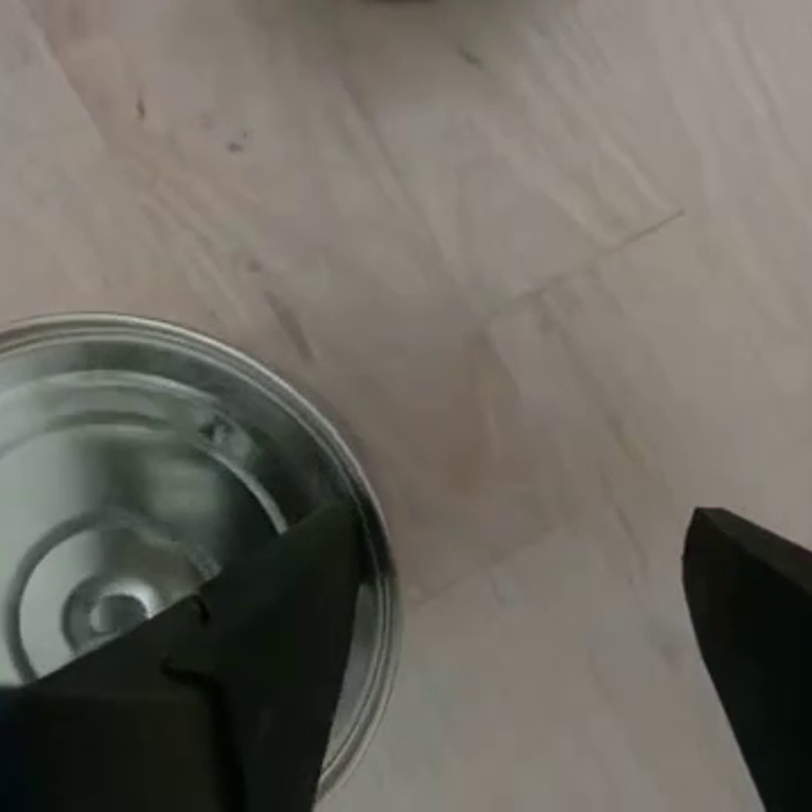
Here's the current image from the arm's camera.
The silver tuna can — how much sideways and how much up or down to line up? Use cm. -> left 6.0, up 1.5
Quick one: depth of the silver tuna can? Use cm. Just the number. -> 9.5
